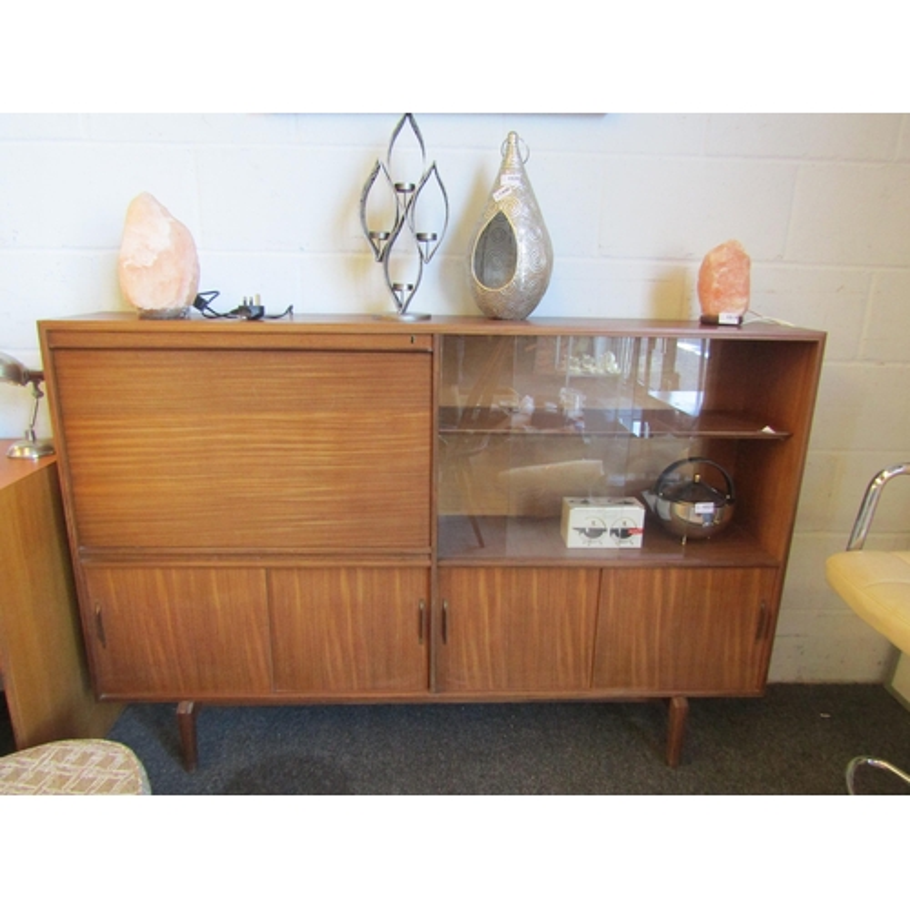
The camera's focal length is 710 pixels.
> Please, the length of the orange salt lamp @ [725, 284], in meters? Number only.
0.18
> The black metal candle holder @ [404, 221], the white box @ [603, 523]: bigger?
black metal candle holder
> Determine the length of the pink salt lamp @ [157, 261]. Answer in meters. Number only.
0.25
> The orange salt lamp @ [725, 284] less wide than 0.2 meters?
yes
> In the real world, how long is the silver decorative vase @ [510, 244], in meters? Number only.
0.38
